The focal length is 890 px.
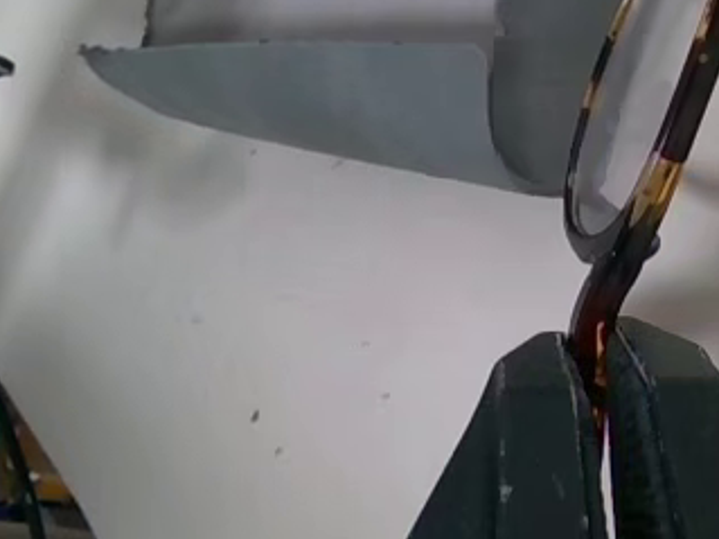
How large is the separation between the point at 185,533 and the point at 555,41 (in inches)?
6.00

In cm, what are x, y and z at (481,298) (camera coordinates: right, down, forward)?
(2.3, 0.5, 16.2)

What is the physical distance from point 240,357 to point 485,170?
10.3cm

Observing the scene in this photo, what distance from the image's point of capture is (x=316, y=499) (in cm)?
18.8

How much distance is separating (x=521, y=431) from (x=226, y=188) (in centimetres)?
18.9

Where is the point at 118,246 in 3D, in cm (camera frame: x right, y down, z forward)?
(-7.6, -0.7, 29.9)

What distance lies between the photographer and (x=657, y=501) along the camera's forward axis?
65 mm

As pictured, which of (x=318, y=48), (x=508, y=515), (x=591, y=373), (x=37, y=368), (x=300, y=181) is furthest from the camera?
(x=37, y=368)

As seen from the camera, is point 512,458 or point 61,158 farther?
point 61,158

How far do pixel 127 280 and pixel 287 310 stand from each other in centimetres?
9.3

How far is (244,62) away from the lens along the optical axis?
0.182 metres

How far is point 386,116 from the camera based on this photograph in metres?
0.154

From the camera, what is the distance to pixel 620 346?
0.085 meters

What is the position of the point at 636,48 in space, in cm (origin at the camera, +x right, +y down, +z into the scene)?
(4.6, -3.6, 14.2)

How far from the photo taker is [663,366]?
0.254 ft

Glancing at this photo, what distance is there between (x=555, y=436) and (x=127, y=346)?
22.3cm

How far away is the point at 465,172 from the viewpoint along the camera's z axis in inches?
5.91

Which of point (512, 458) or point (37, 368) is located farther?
point (37, 368)

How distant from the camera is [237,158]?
251 mm

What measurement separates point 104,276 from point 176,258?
1.91 inches

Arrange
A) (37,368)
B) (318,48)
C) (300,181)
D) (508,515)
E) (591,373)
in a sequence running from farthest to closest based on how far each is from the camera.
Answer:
(37,368) > (300,181) > (318,48) > (591,373) > (508,515)

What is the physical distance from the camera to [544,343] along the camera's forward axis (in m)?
0.088

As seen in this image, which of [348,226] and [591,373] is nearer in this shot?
[591,373]
